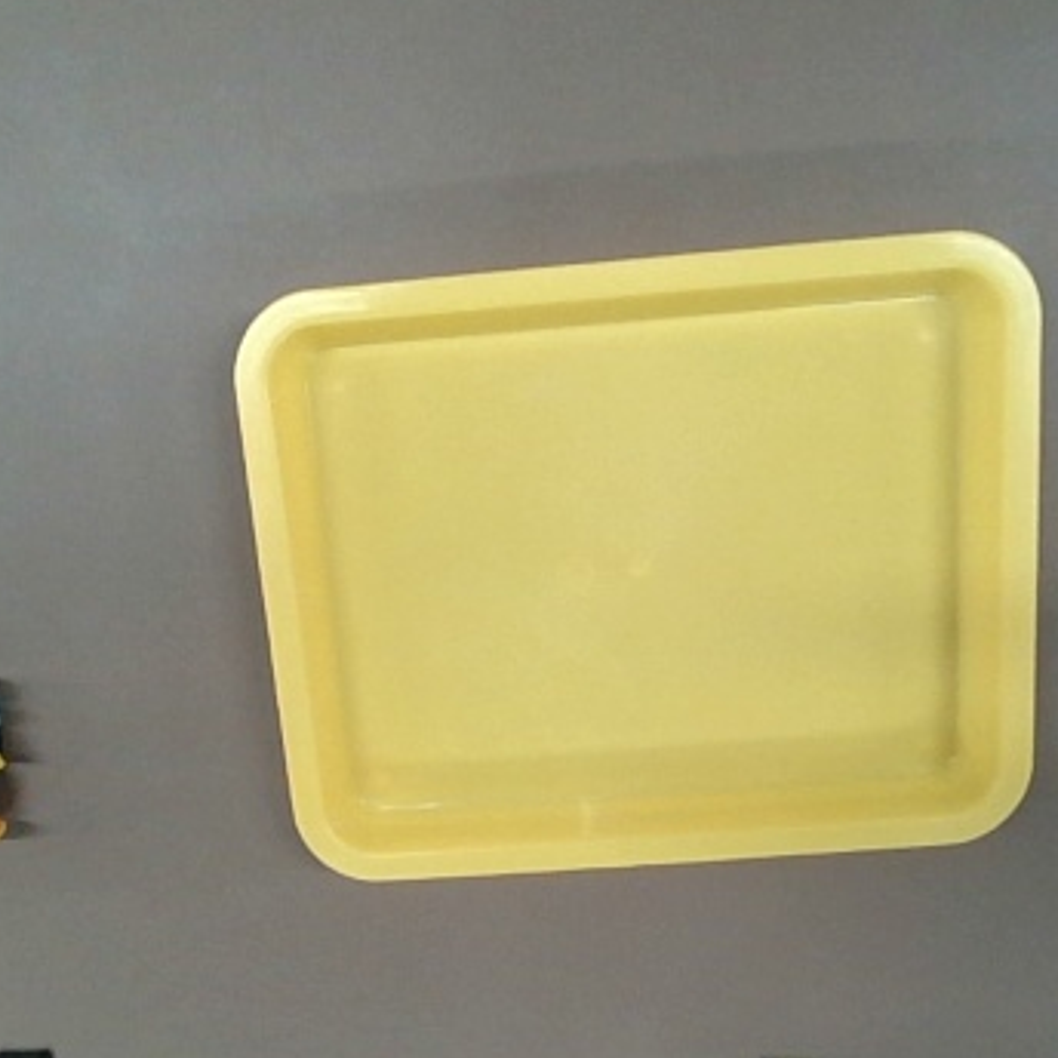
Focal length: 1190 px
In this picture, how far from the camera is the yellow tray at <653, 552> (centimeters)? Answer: 53.7 centimeters
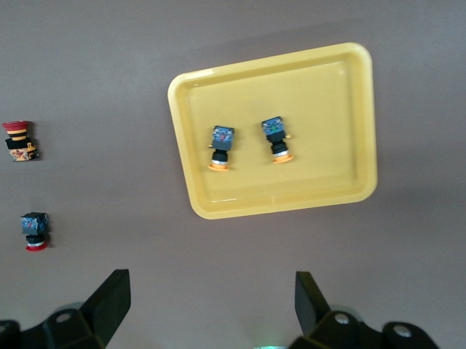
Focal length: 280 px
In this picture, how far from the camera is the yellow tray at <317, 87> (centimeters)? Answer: 47.9 centimeters
